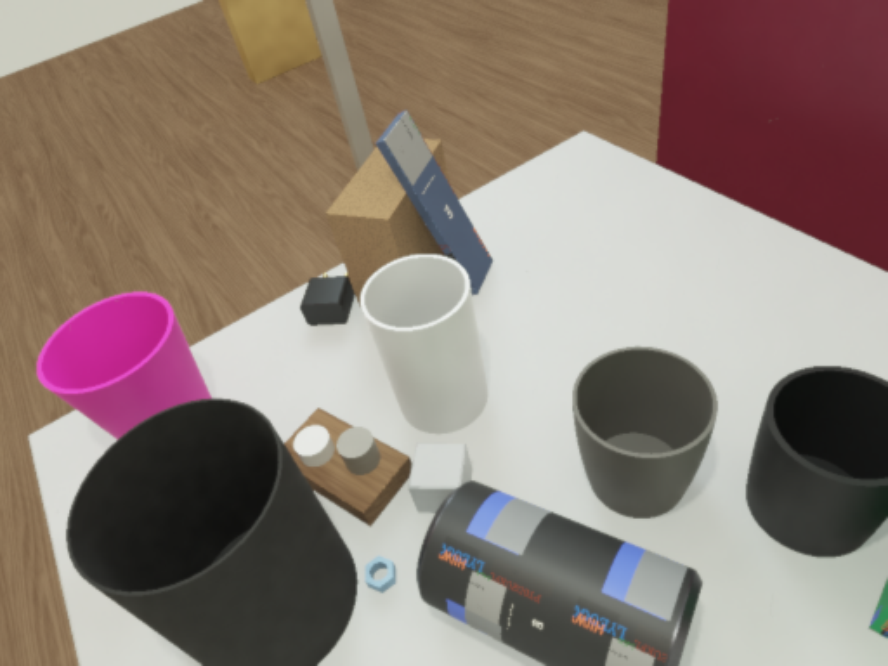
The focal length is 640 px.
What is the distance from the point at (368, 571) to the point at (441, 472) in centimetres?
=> 6.8
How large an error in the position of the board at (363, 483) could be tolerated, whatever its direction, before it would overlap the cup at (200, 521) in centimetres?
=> 1.4
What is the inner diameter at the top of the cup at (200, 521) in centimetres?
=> 9.2
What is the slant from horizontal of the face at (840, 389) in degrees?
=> 90
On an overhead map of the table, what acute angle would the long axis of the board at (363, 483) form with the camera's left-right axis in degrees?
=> 36
